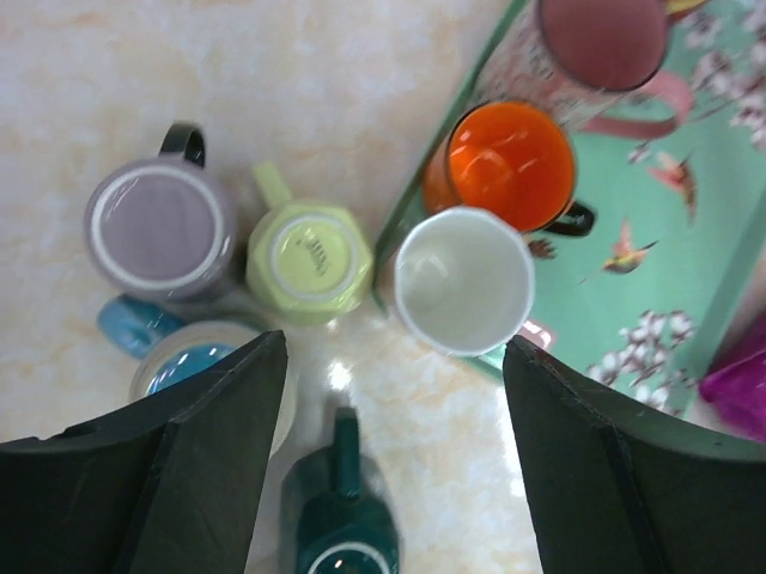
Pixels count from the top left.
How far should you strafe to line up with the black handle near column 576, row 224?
12.7 centimetres to the right.
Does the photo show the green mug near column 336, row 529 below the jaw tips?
Yes.
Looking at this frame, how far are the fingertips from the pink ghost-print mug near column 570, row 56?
22.6 centimetres.
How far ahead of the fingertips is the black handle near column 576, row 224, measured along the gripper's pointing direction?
16.1 centimetres.
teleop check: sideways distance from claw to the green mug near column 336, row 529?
3.0 centimetres to the left.
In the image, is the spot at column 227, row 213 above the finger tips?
Yes.
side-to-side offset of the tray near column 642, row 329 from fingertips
22.0 centimetres to the right.
